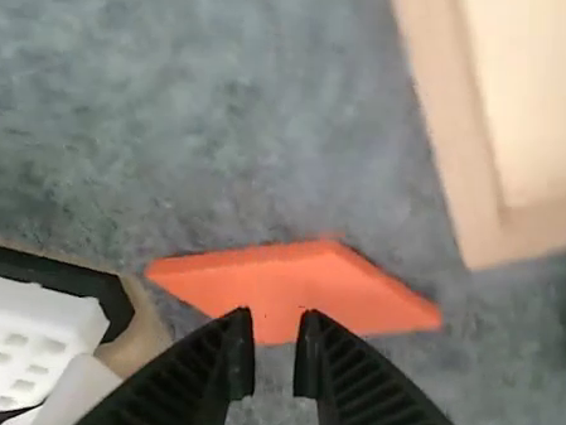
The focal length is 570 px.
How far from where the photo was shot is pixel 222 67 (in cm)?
12.2

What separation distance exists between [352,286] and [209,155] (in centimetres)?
4.6

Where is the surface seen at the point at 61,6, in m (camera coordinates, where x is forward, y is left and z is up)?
(0.119, 0.045, 0.042)

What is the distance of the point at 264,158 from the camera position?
13.0 centimetres

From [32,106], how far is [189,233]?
0.147ft

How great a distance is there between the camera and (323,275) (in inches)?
5.31

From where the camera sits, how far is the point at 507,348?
0.149m

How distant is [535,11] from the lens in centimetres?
11.1

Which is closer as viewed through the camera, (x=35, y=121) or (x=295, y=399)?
(x=35, y=121)

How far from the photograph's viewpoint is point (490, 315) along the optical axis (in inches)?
5.72

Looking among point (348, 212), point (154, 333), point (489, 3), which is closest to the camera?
point (489, 3)

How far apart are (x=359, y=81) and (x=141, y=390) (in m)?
0.075

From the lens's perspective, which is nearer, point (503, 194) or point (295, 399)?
point (503, 194)

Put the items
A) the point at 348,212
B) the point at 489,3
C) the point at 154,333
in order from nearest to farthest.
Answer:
1. the point at 489,3
2. the point at 348,212
3. the point at 154,333

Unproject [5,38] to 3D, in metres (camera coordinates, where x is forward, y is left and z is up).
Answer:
(0.123, 0.058, 0.036)

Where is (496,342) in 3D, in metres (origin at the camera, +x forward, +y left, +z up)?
(0.149, -0.057, -0.035)

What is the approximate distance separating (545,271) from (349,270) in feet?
0.161

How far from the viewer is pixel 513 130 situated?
12.1cm

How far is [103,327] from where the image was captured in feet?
0.491

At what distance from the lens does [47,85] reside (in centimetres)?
12.6

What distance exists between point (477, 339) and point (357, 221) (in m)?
0.048

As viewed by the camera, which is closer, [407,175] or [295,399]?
[407,175]
